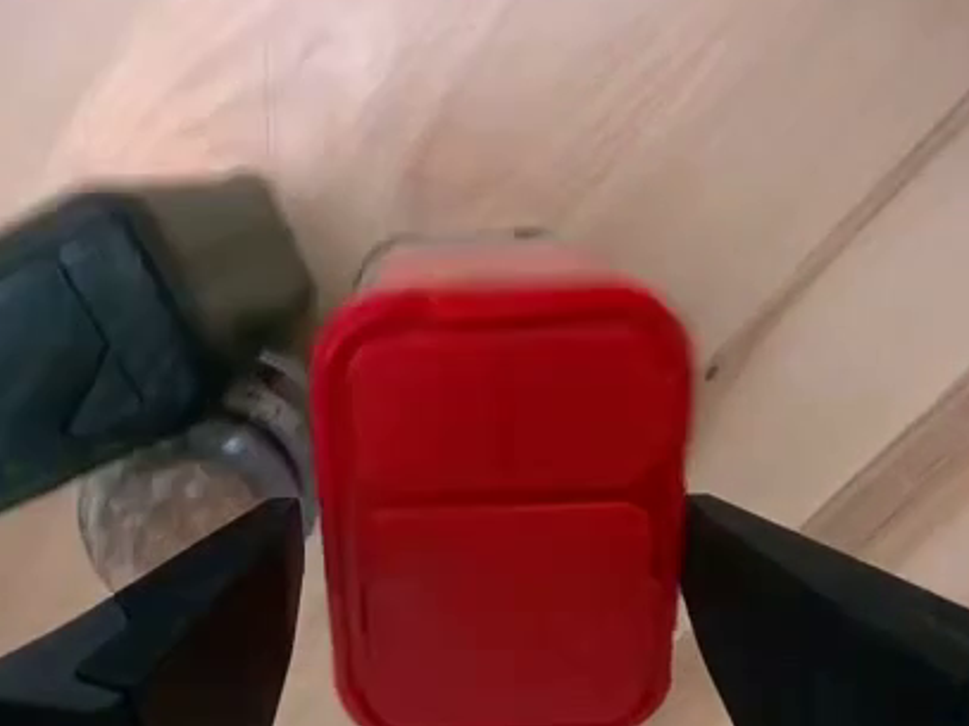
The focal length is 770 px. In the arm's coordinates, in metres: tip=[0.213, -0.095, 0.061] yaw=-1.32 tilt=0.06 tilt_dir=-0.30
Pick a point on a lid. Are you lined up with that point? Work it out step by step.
Lid: pixel (503, 391)
Where the gripper would land: (477, 535)
Gap right in the picture ≈ 0.001 m
Gap up in the picture ≈ 0.024 m
Picture right, in the arm's axes = (cos(yaw), sin(yaw)) = (cos(-1.32), sin(-1.32)) = (0.248, -0.969)
Picture up, in the arm's axes = (-sin(yaw), cos(yaw)) = (0.969, 0.248)
Move = gap right * picture right + gap up * picture up = 0.001 * (0.248, -0.969) + 0.024 * (0.969, 0.248) = (0.024, 0.005) m
Target = tip + move = (0.213, -0.095) + (0.024, 0.005) = (0.237, -0.090) m
Length of the move = sqrt(0.024^2 + 0.005^2) = 0.025 m
Lined up (within 0.02 m)? 0.025 >= 0.02, so no
